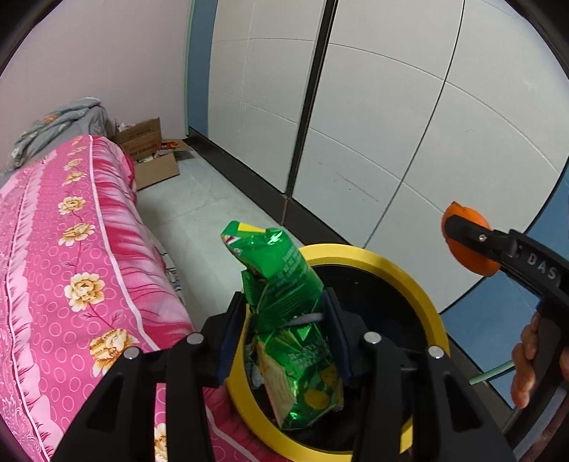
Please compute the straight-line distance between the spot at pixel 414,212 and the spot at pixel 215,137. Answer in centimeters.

Approx. 113.5 cm.

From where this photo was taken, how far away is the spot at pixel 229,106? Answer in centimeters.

Approx. 96.3 cm.

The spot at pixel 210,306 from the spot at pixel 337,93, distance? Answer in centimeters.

Approx. 83.6 cm.

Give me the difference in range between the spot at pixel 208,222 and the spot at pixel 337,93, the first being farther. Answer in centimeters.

Approx. 47.2 cm.

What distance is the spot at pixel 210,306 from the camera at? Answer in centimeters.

Approx. 74.2 cm.

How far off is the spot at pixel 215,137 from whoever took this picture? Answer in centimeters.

Approx. 119.7 cm.

